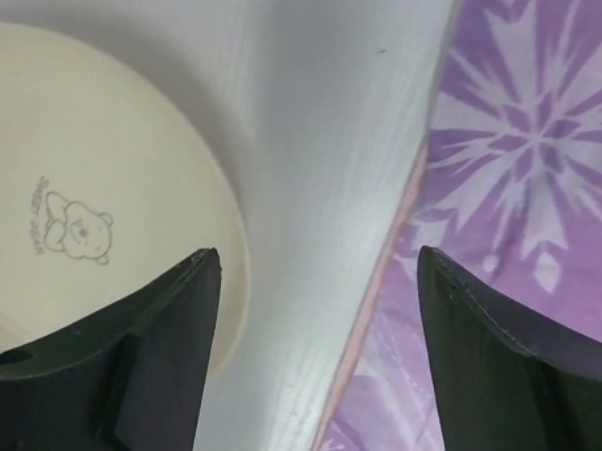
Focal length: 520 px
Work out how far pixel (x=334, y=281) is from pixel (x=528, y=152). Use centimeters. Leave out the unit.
10.3
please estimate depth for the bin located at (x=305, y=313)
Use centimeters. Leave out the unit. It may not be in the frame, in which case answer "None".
None
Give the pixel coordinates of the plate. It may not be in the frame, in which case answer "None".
(x=16, y=181)
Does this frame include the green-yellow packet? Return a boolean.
False
